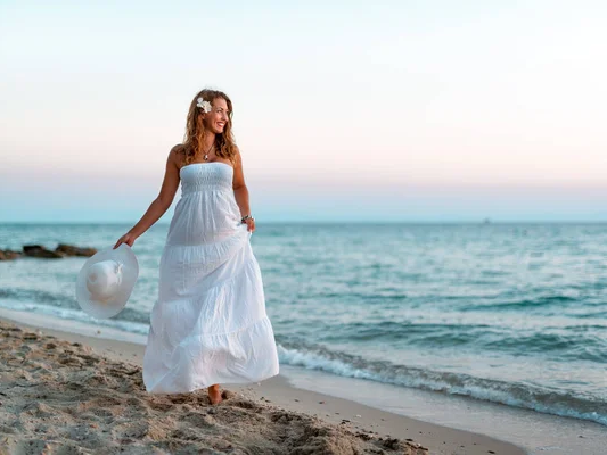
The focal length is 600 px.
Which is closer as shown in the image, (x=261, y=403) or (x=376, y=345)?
(x=261, y=403)

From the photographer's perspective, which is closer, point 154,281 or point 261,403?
point 261,403

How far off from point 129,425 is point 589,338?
7.31 meters

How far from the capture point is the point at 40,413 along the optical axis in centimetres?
391

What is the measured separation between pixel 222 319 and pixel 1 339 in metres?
3.68

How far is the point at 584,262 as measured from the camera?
24.6m

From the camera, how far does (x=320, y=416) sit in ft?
15.9

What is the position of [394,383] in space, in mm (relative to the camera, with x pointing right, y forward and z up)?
(979, 6424, -1682)

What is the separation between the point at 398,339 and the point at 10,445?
6.51m

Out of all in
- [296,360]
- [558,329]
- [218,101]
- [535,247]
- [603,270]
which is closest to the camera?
[218,101]

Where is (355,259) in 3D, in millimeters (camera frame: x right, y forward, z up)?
(2564, 29295, -1588)

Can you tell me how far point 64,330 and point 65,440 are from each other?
5.95 meters

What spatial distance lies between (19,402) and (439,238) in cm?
5896

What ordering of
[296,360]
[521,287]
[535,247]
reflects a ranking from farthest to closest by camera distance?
[535,247], [521,287], [296,360]

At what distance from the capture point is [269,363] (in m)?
4.25

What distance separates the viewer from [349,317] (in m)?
11.2

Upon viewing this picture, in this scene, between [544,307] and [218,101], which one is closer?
[218,101]

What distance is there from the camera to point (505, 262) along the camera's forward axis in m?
25.7

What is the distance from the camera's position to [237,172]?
4488 mm

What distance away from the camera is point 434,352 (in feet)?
26.5

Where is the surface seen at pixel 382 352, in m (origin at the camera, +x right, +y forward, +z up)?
(1.07, 8.12, -1.69)

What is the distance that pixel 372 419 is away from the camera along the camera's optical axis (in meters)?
4.94

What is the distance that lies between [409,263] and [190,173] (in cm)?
2251
